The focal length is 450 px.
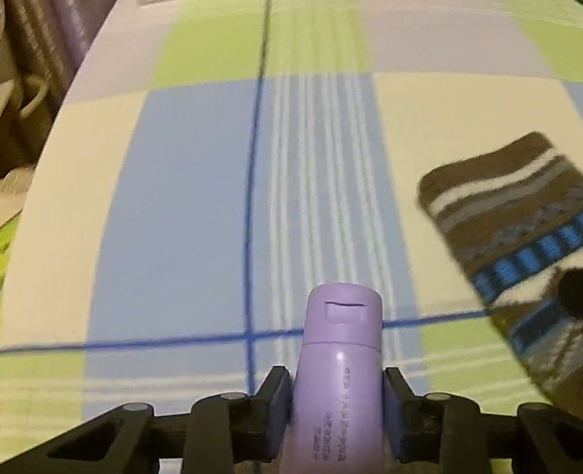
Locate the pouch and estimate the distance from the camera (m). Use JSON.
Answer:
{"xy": [529, 224], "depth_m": 0.179}

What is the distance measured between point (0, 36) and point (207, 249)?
3.881 feet

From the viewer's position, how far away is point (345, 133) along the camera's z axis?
0.24 metres

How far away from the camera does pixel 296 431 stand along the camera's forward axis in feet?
0.42

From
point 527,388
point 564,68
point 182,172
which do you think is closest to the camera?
point 527,388

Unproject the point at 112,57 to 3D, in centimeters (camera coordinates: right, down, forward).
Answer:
(-13.8, -13.7, 30.3)

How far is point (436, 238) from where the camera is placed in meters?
0.20

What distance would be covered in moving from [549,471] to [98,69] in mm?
345

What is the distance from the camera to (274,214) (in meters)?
0.21

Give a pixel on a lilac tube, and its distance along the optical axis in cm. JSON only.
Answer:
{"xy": [339, 368], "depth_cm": 13.5}

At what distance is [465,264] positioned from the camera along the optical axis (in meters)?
0.18

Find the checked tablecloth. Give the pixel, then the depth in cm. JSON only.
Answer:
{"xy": [254, 176], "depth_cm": 22.7}

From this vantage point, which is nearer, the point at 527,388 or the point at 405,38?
the point at 527,388

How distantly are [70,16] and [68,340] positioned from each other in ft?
4.38

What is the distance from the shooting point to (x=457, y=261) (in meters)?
0.19

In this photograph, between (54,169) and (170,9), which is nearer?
(54,169)

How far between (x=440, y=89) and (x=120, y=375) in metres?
0.24

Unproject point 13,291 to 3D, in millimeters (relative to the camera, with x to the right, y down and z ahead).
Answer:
(-144, 24, 197)

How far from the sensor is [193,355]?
0.18 metres

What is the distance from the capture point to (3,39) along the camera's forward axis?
971 mm
